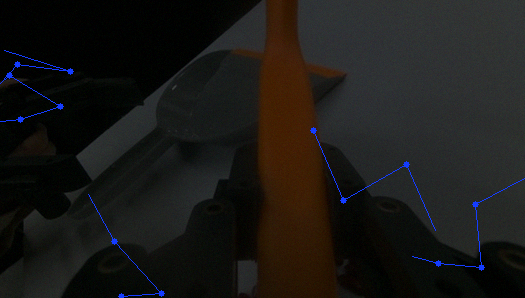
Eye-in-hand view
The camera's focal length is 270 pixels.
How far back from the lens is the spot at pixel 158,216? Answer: 9.2 in.
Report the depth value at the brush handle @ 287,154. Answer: 3.4 in.
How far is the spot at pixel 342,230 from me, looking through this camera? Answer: 3.1 in.
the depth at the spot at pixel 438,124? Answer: 7.0 in.
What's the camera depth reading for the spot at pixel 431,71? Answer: 8.1 in.
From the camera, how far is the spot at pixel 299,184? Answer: 3.2 in.
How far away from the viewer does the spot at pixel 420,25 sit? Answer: 9.6 in.
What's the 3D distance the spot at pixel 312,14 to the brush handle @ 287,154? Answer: 12.5 in.
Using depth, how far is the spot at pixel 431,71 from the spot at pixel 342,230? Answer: 7.4 in.
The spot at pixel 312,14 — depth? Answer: 13.6 in.
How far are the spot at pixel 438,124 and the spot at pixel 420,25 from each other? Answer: 4.8 in.
